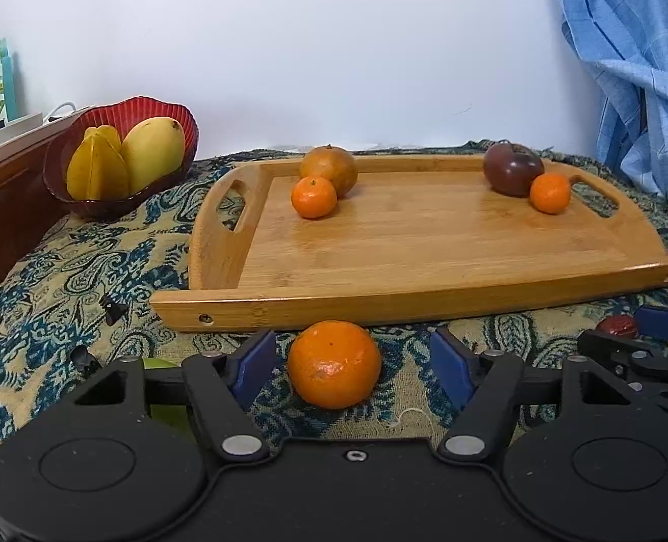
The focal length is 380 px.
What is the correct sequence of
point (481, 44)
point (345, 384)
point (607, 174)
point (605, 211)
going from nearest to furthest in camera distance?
point (345, 384) < point (605, 211) < point (607, 174) < point (481, 44)

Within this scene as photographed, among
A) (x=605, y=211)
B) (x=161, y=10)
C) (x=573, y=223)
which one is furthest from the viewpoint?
(x=161, y=10)

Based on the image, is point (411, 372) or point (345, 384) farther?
point (411, 372)

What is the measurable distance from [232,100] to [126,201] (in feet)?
1.019

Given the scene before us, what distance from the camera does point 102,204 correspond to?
1.163 feet

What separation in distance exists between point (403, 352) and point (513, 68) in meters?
0.636

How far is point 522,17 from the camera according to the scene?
51.8 centimetres

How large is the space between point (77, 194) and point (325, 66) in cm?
43.2

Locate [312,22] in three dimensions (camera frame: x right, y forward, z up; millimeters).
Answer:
(-41, 524, 404)

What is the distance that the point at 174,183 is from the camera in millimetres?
407

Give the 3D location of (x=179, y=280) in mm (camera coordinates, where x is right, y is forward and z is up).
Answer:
(-107, 250, -8)

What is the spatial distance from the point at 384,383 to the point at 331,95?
54.4cm

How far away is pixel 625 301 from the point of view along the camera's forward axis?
0.672ft

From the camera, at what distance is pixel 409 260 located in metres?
0.252

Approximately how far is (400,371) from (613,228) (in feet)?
0.781

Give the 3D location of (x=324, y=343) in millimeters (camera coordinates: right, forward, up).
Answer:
(-4, 161, -31)

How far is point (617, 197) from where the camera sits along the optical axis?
27.1 cm

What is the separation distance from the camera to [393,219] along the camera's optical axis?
0.998 feet

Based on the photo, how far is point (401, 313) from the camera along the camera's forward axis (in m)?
0.200

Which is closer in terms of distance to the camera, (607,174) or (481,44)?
(607,174)

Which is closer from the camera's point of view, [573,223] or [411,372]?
[411,372]

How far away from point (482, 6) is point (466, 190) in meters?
0.432

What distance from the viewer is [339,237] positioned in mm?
282
